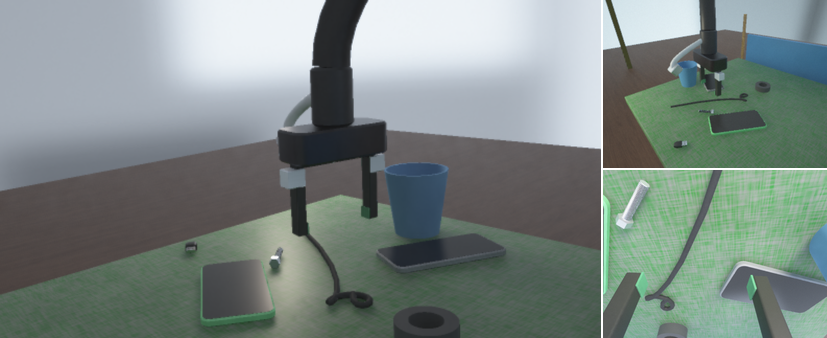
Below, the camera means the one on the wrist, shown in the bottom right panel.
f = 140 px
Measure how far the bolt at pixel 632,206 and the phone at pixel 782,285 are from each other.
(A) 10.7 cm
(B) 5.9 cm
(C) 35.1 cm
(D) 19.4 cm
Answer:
(D) 19.4 cm
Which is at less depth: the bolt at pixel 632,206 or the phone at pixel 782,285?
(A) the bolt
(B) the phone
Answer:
(A) the bolt
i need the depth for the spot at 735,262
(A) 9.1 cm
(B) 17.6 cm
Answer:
(B) 17.6 cm
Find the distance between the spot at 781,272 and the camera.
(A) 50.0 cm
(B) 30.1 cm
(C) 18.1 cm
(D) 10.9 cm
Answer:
(C) 18.1 cm
